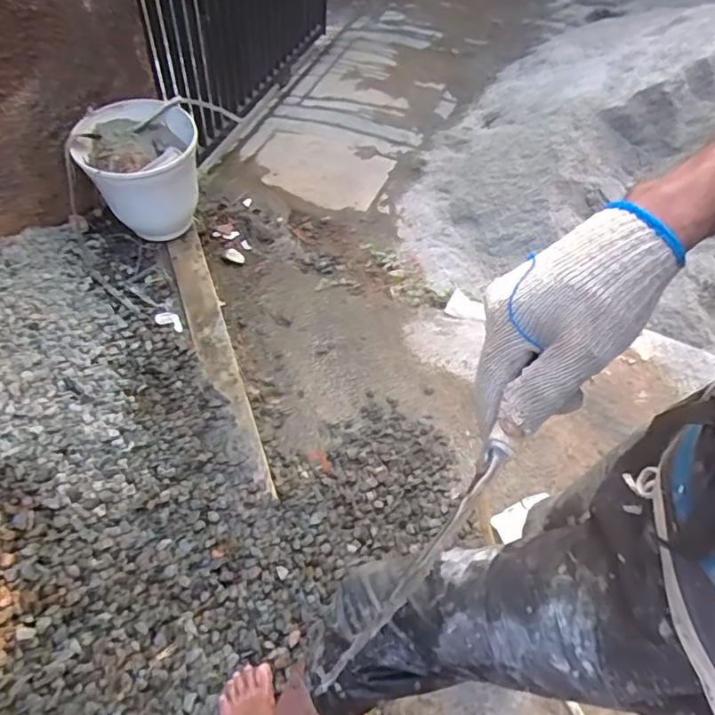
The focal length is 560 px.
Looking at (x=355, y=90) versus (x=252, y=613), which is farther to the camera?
(x=355, y=90)

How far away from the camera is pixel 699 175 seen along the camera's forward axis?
0.316 metres

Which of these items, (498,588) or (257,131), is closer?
(498,588)

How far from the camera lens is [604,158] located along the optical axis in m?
2.108

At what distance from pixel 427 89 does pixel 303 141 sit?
721mm

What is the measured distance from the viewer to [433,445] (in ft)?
4.809

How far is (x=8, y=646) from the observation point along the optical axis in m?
0.889

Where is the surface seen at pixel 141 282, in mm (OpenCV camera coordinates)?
(-561, -196, 1450)

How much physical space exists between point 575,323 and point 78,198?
141.8 cm

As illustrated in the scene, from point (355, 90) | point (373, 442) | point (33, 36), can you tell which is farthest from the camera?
point (355, 90)

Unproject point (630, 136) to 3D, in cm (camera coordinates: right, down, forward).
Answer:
(103.8, -84.2, 212.1)

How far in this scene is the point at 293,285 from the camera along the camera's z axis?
1.965 meters

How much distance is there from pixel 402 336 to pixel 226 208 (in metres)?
0.876

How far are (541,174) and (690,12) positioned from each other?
0.947 m

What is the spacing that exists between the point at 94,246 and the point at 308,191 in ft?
3.380

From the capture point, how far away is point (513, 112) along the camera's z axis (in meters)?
2.487

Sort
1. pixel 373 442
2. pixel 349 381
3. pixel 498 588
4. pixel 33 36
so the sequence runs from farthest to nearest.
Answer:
1. pixel 349 381
2. pixel 373 442
3. pixel 33 36
4. pixel 498 588

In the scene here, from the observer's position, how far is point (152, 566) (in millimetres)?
1110

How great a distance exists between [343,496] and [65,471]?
1.980 ft

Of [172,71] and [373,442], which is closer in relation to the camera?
[373,442]

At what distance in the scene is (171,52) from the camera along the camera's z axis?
7.406 feet

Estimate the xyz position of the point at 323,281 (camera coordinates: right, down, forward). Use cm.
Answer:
(-12.3, -27.3, 200.2)

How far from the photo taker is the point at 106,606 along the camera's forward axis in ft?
3.361
